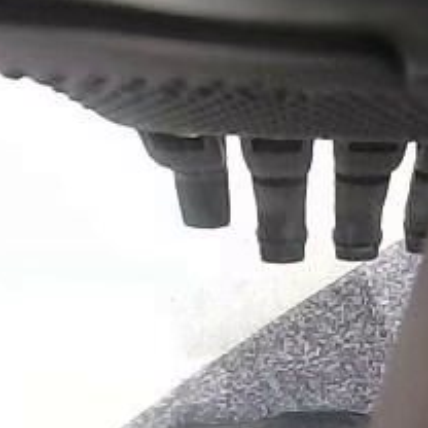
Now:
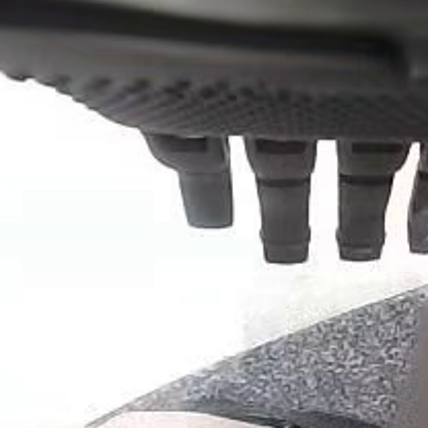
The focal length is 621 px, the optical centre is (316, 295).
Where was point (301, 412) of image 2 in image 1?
[271, 417]
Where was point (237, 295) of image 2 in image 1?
[180, 315]
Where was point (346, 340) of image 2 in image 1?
[300, 335]
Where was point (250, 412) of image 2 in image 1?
out of view
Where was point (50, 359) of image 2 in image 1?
[4, 425]
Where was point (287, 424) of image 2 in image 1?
out of view
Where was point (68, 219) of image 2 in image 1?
out of view
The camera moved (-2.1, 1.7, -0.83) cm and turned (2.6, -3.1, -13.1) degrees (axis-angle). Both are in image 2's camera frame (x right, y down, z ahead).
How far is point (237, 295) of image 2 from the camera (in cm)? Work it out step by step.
Same point in image 1: (180, 315)
Lens distortion: small
Corrected for the turn = (180, 315) rotated by (-2.6, 3.1, 13.1) degrees = (210, 315)
Disparity in x = 210 − 237 = -27 px
Pixels from centre = 210 − 316 = -106 px
Depth = (focal length × move right − pixels from centre × move ahead) / disparity = (621 × (-2.1) − (-106) × (-0.83)) / (-27) = (-1304.1 − 87.98) / (-27) = -1392.08 / (-27) = 51.6 cm
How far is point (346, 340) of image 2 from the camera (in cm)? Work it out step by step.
Same point in image 1: (300, 335)
Lens distortion: small
Corrected for the turn = (300, 335) rotated by (-2.6, 3.1, 13.1) degrees = (321, 362)
Disparity in x = 321 − 346 = -25 px
Pixels from centre = 321 − 316 = 5 px
Depth = (focal length × move right − pixels from centre × move ahead) / disparity = (621 × (-2.1) − 5 × (-0.83)) / (-25) = (-1304.1 − (-4.15)) / (-25) = -1299.95 / (-25) = 52.0 cm
